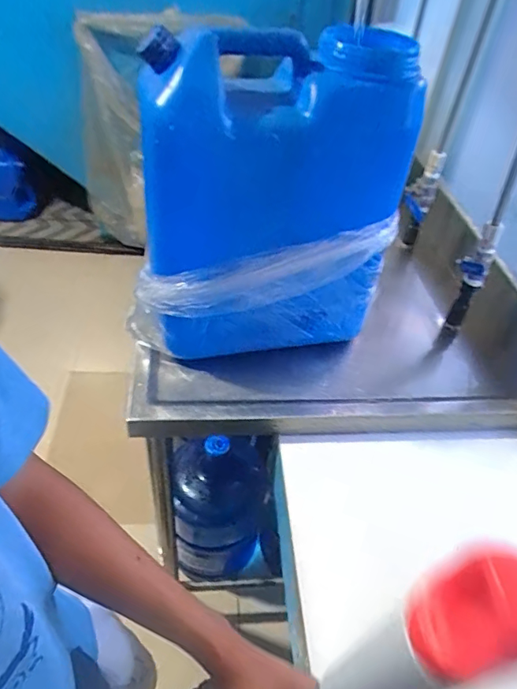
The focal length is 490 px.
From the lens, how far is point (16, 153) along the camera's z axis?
2.174 meters

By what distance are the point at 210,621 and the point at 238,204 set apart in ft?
1.395

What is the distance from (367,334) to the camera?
850 millimetres

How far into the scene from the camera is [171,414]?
0.660m

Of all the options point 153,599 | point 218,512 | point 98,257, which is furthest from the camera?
point 98,257

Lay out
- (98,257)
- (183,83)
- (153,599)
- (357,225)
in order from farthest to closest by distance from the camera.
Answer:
1. (98,257)
2. (357,225)
3. (183,83)
4. (153,599)

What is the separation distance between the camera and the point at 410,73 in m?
0.524

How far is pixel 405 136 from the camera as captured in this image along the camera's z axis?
0.557 metres

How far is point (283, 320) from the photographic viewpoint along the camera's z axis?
69.0 centimetres

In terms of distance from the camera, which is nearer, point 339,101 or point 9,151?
point 339,101

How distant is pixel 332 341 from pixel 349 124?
0.323 meters

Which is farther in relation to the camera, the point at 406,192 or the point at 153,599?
the point at 406,192

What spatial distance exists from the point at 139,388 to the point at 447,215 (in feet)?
2.126

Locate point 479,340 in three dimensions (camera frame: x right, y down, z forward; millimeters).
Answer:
(390, -8, 869)

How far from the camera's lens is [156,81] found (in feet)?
1.700

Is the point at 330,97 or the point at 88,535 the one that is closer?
the point at 88,535

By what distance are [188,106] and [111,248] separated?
5.651 ft

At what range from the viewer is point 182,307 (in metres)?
0.643

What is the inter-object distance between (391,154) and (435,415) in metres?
0.363

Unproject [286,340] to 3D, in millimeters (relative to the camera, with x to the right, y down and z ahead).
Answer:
(41, -5, 726)

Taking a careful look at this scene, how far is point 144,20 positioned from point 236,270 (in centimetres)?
131.6

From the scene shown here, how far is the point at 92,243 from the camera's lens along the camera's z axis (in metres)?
2.175

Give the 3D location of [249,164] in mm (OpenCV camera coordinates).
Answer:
(-10, -199, 544)
